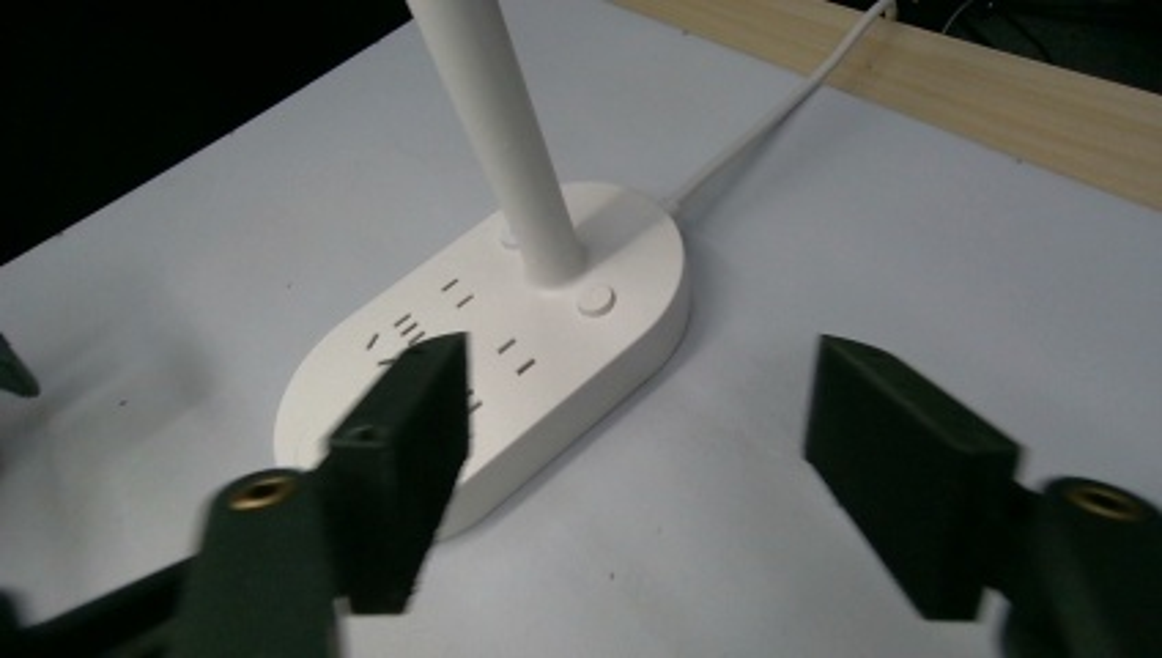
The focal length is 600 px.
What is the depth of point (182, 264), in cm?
35.3
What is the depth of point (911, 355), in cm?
22.1
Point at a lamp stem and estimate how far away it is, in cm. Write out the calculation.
Pixel: (508, 135)
Edges: (472, 147), (535, 120)
Span in the image = sqrt((535 - 472)^2 + (147 - 120)^2) = 69 px
True span ≈ 2.1 cm
Distance from the camera = focal length * true span / span in the image = 600 * 2.1 / 69 = 18.3 cm
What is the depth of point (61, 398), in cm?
31.1
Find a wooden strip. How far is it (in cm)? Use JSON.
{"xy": [987, 94], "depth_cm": 29.3}
